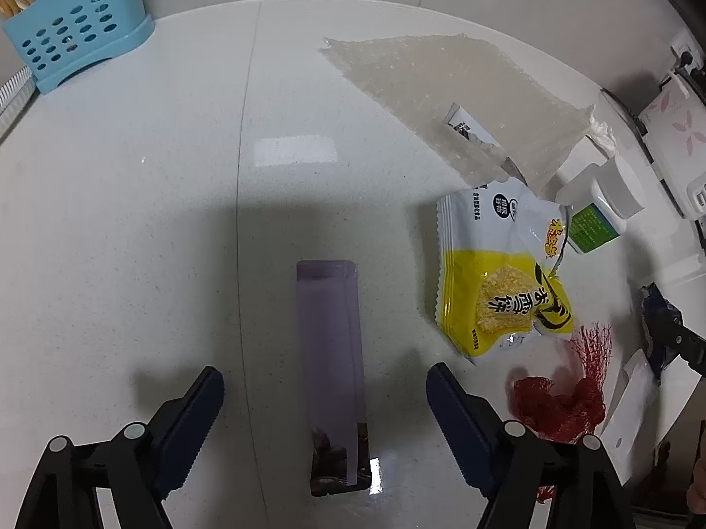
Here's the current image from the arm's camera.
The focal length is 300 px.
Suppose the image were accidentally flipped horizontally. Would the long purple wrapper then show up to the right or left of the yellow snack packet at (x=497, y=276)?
Right
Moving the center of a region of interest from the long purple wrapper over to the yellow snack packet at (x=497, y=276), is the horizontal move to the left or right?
Right
